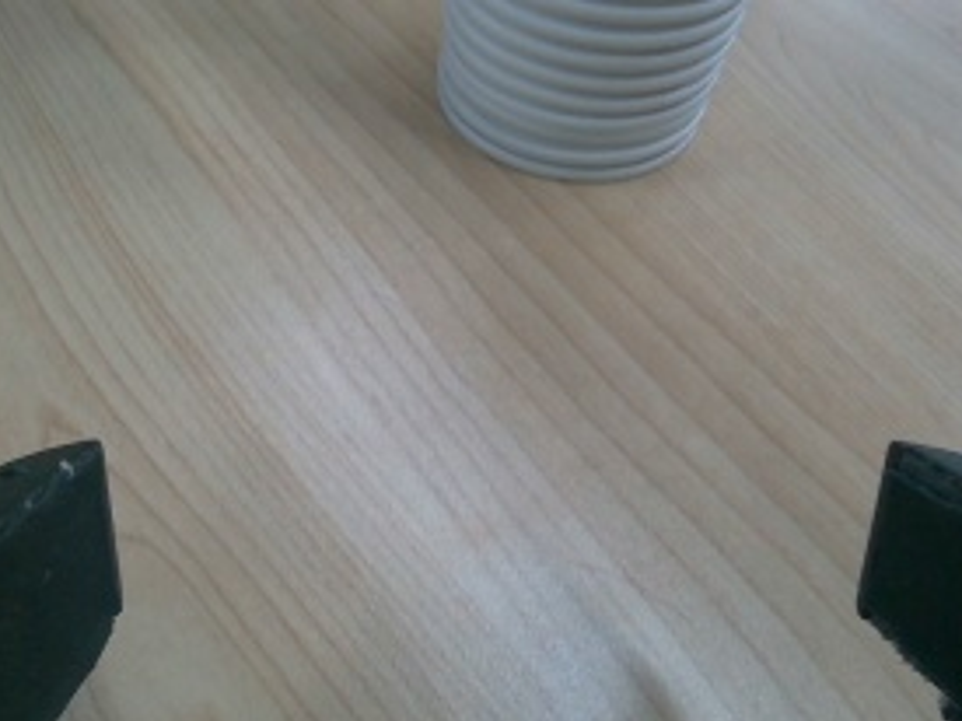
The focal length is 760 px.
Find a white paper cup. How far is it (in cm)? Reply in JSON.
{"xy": [575, 78], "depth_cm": 16.9}
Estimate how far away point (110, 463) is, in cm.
14.7
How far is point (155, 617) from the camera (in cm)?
13.2
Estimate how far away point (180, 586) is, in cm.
13.5
